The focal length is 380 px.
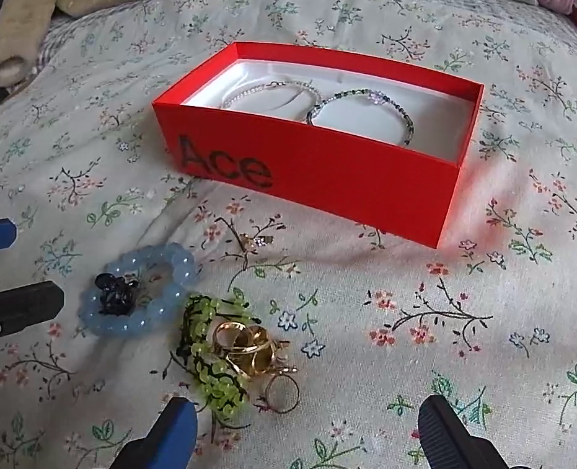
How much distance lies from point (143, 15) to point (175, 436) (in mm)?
617

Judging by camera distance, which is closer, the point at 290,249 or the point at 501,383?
the point at 501,383

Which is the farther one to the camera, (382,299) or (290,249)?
(290,249)

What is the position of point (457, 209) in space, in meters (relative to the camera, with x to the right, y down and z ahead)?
(0.097, -0.017, 0.207)

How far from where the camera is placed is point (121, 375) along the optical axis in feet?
0.52

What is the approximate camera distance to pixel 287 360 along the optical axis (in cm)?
16.0

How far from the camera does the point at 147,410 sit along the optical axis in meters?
0.14

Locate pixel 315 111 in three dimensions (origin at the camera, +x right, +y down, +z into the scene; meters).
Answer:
(0.015, -0.073, 0.217)

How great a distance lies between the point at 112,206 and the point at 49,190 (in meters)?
0.07

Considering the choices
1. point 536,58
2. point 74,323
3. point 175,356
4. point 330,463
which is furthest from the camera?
point 536,58

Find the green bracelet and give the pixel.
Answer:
[214, 362]

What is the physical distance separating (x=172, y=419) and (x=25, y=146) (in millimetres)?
383

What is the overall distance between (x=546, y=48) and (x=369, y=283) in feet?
1.27

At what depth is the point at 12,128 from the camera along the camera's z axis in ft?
1.22

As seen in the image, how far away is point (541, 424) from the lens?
0.12 metres

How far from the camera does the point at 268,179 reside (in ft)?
0.71

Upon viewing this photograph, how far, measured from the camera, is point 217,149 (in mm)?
218

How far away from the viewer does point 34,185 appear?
0.27 metres
